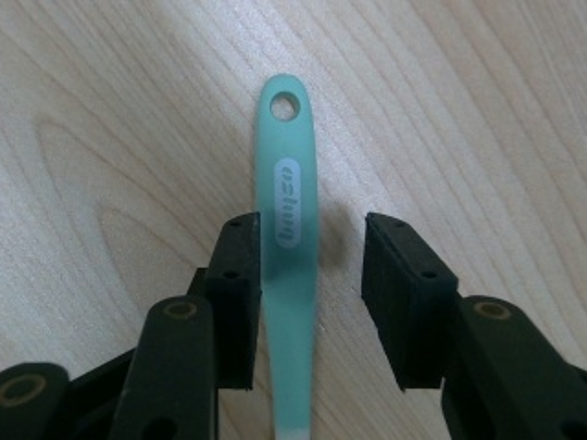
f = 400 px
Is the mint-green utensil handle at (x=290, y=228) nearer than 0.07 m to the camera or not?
no
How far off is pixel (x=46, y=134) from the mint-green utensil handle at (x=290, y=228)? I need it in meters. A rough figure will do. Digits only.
0.07
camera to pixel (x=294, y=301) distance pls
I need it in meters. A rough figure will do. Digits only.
0.11
